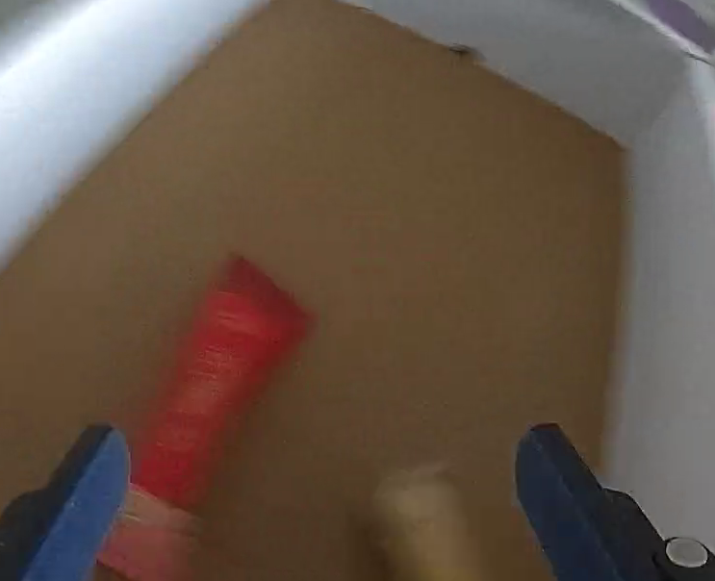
**Question:** What's the depth to the white box seen at <677, 230>, in cm? Round it.
**Answer:** 28

**Question:** Estimate the camera's range to the red packet seen at <216, 384>. Measure in cm. Round it.
**Answer:** 21

**Question:** what depth is the point at <477, 579> at
Measure in cm. Round it.
**Answer:** 20

**Question:** Which is nearest the camera out of the point at <481, 427> and the point at <553, 197>?
**Answer:** point at <481, 427>

**Question:** depth of the point at <255, 30>
Measure in cm. Round it.
**Answer:** 33

**Question:** From the camera, how far is the point at <313, 356>, in cm? Round it.
**Answer:** 24

